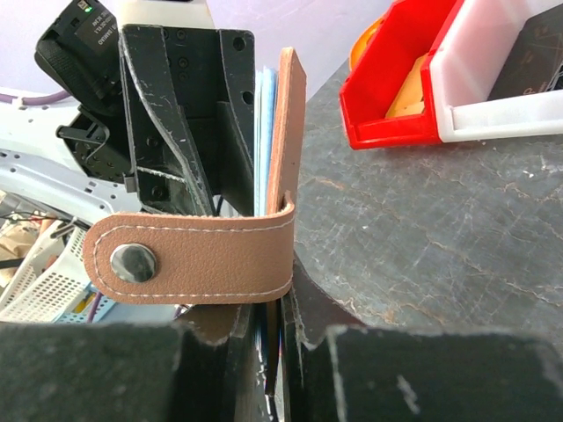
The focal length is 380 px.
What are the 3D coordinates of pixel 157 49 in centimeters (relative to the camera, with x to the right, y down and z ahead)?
(-6.5, -8.4, 19.6)

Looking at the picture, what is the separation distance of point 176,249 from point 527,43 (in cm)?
39.4

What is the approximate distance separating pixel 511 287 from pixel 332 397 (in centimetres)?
26.9

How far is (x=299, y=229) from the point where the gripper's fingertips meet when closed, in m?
0.325

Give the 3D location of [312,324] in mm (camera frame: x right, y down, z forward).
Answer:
(6, 23, 76)

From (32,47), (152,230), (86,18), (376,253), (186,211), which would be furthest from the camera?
(32,47)

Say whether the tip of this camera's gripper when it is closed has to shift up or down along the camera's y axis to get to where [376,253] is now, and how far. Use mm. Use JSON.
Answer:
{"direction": "down", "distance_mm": 23}

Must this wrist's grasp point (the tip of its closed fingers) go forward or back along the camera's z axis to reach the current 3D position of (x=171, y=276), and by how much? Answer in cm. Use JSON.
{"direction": "back", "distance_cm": 6.8}

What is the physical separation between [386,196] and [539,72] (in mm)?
163

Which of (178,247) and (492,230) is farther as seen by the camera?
(492,230)

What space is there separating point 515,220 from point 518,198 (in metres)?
0.019

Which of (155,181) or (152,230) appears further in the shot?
(155,181)

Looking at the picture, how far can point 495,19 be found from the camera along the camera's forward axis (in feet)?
1.138

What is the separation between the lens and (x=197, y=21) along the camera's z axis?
0.695 ft

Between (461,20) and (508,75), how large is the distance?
0.066m

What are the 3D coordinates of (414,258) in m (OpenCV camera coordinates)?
(0.112, 0.040, 0.323)

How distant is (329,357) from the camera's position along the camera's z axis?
33mm

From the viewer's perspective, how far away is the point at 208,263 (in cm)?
8.3

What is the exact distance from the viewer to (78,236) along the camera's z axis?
2.606 ft

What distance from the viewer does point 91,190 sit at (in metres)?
0.455

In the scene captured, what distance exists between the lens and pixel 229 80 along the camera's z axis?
0.211 metres

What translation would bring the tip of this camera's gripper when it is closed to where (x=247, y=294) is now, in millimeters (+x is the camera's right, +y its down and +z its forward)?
(-2, 1, -64)

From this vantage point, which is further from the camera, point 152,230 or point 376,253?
point 376,253

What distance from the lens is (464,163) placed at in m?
0.342

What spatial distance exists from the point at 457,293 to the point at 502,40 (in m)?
0.243

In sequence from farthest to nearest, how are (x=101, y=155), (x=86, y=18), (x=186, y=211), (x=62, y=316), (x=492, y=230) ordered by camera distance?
(x=62, y=316) → (x=101, y=155) → (x=492, y=230) → (x=86, y=18) → (x=186, y=211)

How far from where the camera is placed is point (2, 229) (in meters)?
0.771
